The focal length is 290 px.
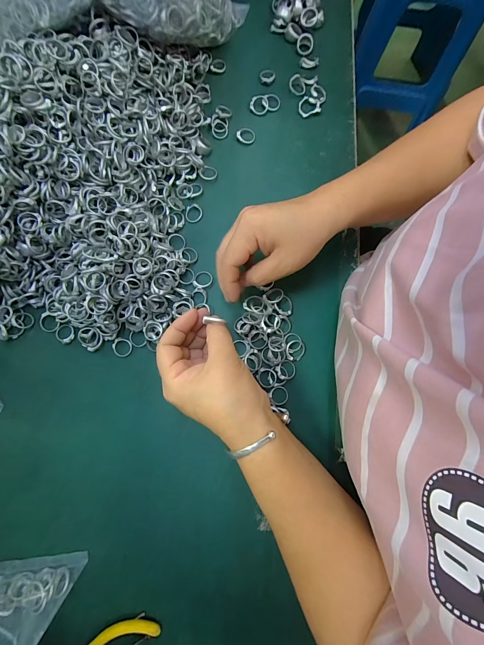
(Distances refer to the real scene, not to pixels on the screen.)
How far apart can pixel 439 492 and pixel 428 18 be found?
154.4 cm

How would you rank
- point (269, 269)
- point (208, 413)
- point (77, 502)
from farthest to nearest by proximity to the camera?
point (77, 502)
point (269, 269)
point (208, 413)

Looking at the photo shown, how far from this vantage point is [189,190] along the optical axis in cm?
34.7

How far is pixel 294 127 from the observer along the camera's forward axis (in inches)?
14.36

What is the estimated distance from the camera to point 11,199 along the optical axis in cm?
29.0

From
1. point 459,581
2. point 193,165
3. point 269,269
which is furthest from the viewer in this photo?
point 193,165

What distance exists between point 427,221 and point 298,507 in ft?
0.734

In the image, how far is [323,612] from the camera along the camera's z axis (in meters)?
0.198

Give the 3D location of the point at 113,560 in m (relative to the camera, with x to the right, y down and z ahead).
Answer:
(-0.124, 0.231, 0.281)

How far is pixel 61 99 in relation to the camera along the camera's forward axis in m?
0.293

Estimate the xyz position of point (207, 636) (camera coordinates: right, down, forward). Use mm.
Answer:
(-32, 286, 263)

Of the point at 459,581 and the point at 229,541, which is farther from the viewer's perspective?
the point at 229,541

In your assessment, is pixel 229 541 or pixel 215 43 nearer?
pixel 229 541

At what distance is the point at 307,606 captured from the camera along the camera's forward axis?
0.202m

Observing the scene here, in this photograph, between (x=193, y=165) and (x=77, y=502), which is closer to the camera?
(x=77, y=502)

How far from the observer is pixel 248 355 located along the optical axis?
0.308m

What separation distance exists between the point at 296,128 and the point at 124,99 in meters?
0.203

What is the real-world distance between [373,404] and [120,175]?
0.324 metres

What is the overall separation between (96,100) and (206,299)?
0.234 m

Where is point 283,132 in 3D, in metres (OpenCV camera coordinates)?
(0.052, -0.240, 0.364)

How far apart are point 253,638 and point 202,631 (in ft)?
0.156

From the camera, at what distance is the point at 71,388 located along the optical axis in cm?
31.5

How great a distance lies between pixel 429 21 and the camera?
1022 mm
